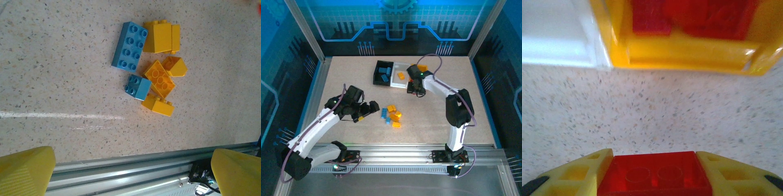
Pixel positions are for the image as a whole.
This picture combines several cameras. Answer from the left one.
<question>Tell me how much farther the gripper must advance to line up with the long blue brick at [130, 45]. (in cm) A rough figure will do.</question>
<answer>16 cm from the fingertips.</answer>
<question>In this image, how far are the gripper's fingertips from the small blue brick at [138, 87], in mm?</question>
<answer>148 mm in a straight line.</answer>
